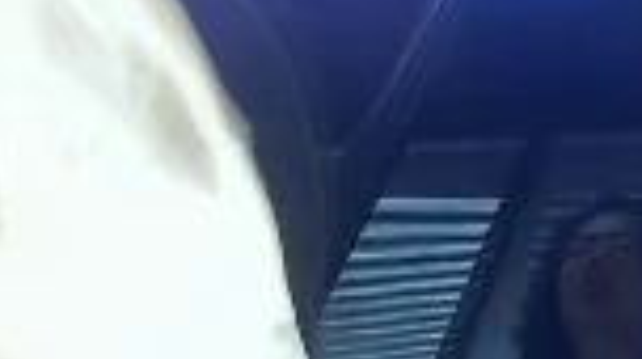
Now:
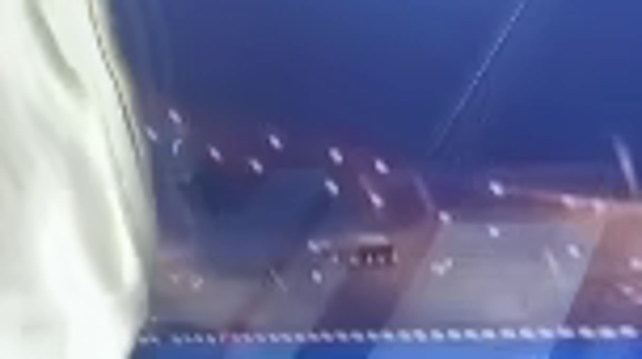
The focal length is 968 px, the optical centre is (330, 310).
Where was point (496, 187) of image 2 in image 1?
moved
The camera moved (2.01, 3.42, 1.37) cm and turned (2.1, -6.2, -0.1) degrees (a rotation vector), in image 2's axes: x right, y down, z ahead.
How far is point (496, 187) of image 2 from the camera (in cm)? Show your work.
Match in image 1: it moved, so can't triangulate
Estimated depth ≈ 22.6 cm
